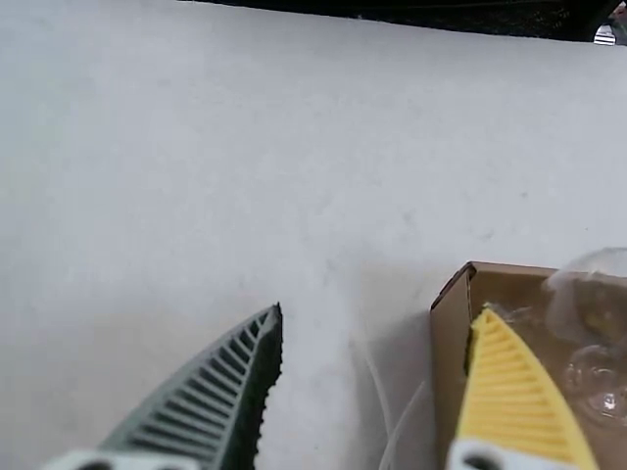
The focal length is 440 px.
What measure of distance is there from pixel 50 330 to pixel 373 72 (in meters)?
0.21

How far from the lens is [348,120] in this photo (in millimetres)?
241

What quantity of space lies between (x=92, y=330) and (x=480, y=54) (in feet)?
0.87

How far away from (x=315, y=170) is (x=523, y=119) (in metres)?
0.13

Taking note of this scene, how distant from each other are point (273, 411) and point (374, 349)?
0.05 metres

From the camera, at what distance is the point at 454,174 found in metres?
0.24

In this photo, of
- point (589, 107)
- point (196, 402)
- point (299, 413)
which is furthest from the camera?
point (589, 107)

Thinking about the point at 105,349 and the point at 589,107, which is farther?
the point at 589,107

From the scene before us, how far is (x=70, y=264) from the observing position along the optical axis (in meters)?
0.19

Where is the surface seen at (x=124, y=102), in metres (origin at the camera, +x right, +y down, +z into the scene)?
(-0.090, -0.064, 0.225)

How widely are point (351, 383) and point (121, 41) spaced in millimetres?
209

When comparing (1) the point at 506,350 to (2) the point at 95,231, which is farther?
(2) the point at 95,231

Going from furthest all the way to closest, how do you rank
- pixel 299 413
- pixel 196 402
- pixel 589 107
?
1. pixel 589 107
2. pixel 299 413
3. pixel 196 402

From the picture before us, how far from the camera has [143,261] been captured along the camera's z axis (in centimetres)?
19.4

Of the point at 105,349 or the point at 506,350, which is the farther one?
the point at 105,349

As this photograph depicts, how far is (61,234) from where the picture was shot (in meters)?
0.19

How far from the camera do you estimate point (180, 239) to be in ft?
0.66

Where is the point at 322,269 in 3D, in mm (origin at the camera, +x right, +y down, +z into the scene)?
(9, 18, 204)

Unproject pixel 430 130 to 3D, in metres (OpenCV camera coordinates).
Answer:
(0.070, -0.055, 0.247)

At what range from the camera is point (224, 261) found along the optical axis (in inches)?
7.83

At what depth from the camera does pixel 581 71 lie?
0.940ft

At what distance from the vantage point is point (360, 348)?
7.55 inches
